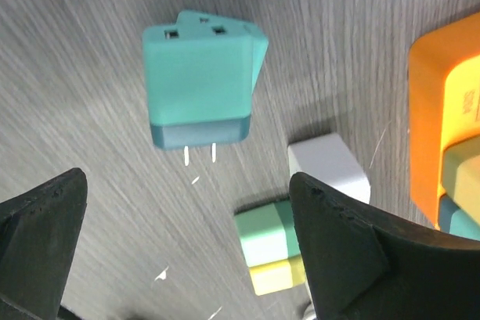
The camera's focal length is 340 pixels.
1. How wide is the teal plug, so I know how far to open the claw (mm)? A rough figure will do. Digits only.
41
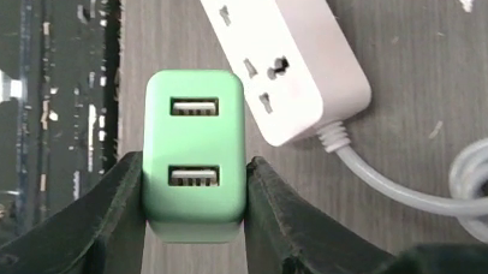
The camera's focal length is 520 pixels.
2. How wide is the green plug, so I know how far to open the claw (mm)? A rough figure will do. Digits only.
25
